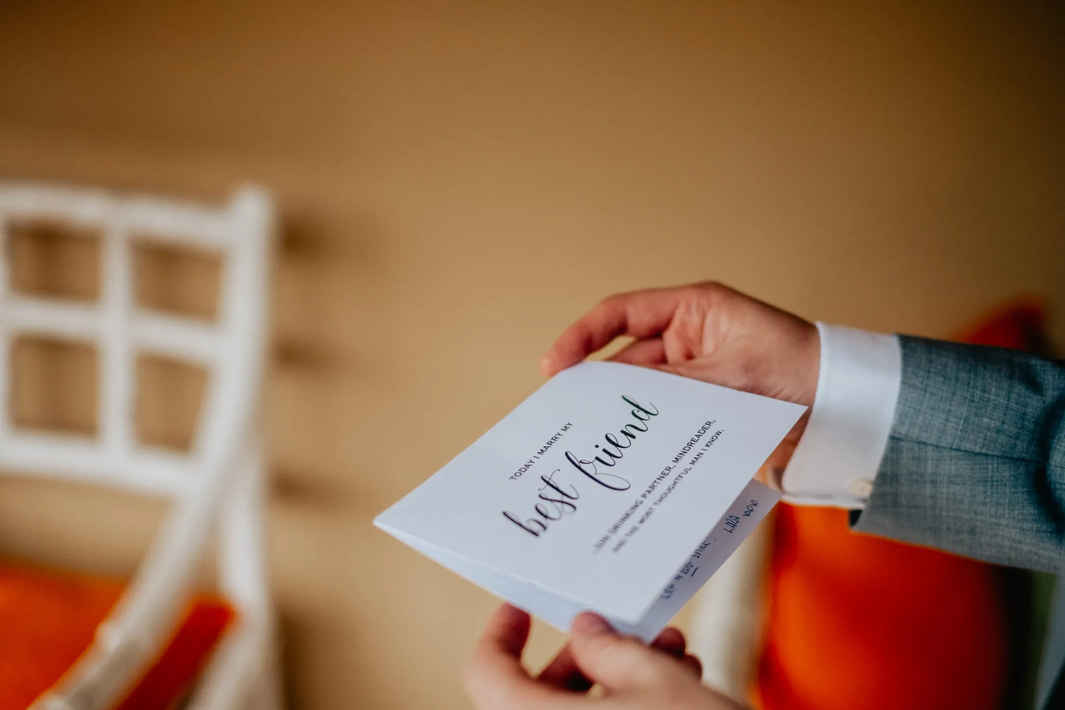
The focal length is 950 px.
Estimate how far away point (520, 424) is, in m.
0.35
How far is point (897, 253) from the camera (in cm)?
56.9
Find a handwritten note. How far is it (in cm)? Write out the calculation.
Location: (602, 494)
Edges: (378, 526), (800, 414)
Size in pixels = √((800 − 378)² + (526 − 414)²) = 437 px
Real size ≈ 14.7 cm
Distance = focal length × real size / size in pixels = 950 × 14.7 / 437 = 32.0 cm
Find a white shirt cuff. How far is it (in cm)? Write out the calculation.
Location: (846, 418)
Edges: (822, 504), (871, 333)
Size in pixels = √((871 − 822)² + (504 − 333)²) = 178 px
Real size ≈ 7.6 cm
Distance = focal length × real size / size in pixels = 950 × 7.6 / 178 = 40.6 cm
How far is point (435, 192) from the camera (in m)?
0.59
